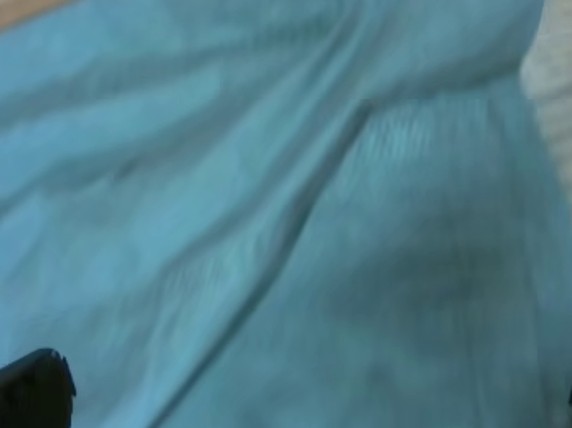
Q: Please check if the fingers are aligned to the grey cloth at x=210, y=187 within 0.03 m.
[A] Yes
[B] No
A: [B]
Q: Along the direction of approach, how far does the grey cloth at x=210, y=187 lie ahead of the tips?
[A] 0.162 m
[B] 0.077 m
[C] 0.036 m
A: [A]
